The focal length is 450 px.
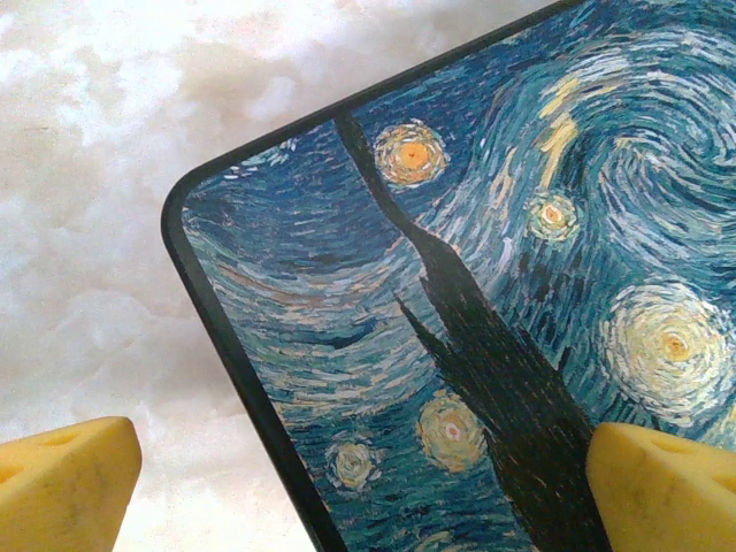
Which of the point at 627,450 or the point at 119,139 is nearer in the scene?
the point at 627,450

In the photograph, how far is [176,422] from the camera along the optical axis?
0.559 ft

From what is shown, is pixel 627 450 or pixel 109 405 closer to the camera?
pixel 627 450

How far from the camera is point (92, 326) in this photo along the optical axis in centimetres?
17.7

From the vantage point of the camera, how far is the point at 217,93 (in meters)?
0.204

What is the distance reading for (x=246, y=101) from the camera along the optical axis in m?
0.203

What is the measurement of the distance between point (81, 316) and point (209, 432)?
69 millimetres

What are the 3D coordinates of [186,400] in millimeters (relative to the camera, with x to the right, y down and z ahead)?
(-66, 46, 172)

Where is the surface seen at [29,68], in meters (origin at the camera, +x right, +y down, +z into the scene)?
(-0.149, -0.095, 0.202)

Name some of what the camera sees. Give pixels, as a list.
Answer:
- tin box (518, 230)

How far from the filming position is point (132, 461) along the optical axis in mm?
93

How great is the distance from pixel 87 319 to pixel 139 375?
0.103 ft

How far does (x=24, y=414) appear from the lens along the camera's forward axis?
0.168 m

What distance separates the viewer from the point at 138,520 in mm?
162

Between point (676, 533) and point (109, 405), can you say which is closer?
point (676, 533)

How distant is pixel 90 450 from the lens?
7.8 cm

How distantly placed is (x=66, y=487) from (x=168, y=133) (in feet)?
0.535

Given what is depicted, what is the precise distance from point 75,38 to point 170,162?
80mm
